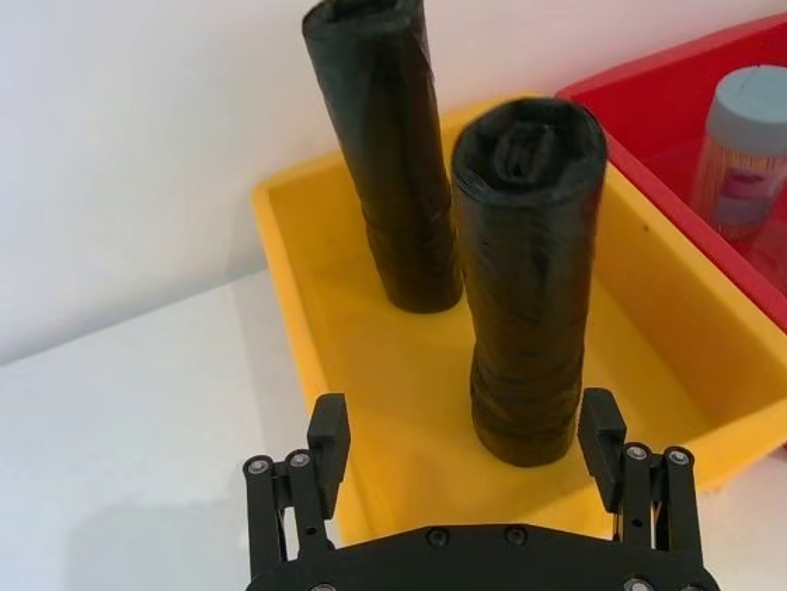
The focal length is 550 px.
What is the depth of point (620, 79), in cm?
32.2
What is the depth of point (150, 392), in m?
0.320
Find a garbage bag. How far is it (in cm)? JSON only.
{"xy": [528, 162], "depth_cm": 14.4}
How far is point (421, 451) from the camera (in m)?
0.272
